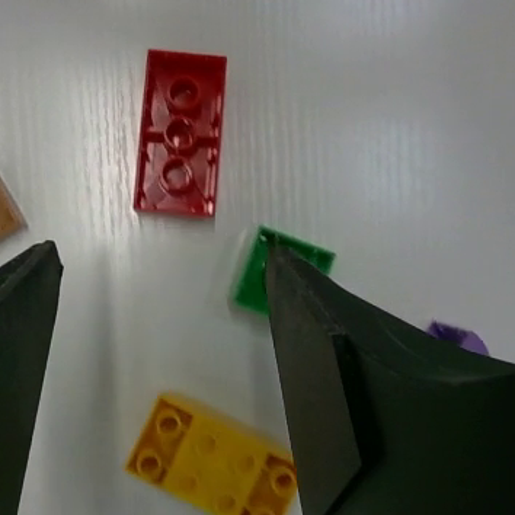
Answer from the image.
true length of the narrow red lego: 6 cm
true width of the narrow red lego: 3 cm
